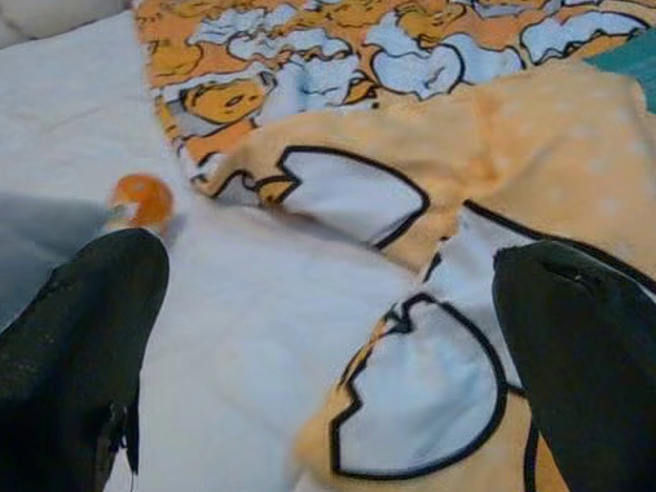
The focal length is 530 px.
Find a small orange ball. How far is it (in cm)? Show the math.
Position in the image: (144, 198)
Endpoints: (110, 199), (174, 205)
Size in pixels = sqrt((174 - 110)^2 + (205 - 199)^2) = 64 px
Physical size ≈ 5.3 cm
Distance from the camera = focal length * physical size / size in pixels = 530 * 5.3 / 64 = 43.9 cm
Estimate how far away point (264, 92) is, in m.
0.638
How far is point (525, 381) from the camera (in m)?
0.092
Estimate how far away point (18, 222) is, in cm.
33.2
